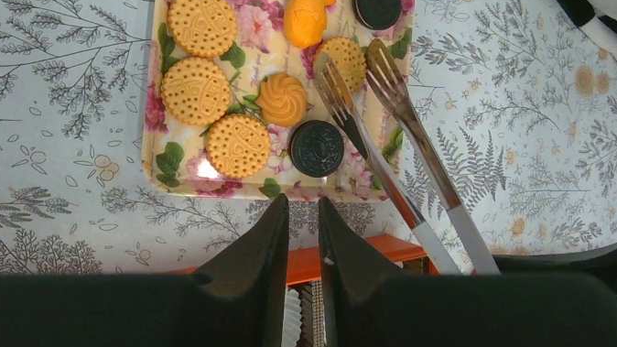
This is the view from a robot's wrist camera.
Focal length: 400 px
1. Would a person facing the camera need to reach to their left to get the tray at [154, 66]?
No.
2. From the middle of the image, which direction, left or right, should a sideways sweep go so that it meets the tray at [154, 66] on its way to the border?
Left.
